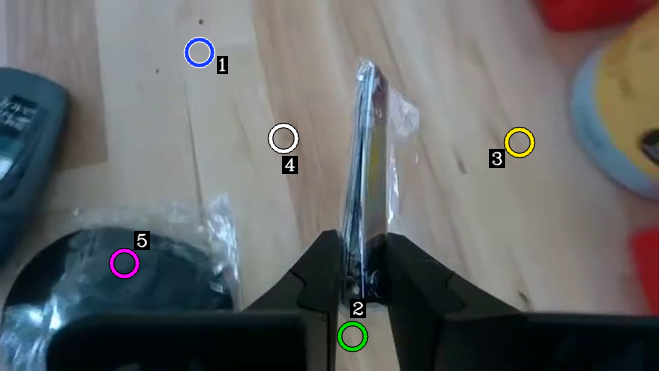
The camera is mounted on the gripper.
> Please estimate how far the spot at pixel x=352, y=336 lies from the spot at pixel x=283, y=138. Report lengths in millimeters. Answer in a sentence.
The spot at pixel x=352, y=336 and the spot at pixel x=283, y=138 are 105 mm apart.
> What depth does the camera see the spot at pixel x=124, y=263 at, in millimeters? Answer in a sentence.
In this image, the depth of the spot at pixel x=124, y=263 is roughly 152 mm.
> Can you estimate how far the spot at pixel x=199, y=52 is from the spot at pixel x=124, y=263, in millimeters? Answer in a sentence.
A straight line from the spot at pixel x=124, y=263 to the spot at pixel x=199, y=52 would be 120 mm long.
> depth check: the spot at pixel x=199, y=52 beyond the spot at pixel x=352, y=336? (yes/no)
Yes.
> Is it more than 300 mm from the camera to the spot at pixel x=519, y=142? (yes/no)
No.
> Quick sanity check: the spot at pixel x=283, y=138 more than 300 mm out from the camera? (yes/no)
No.
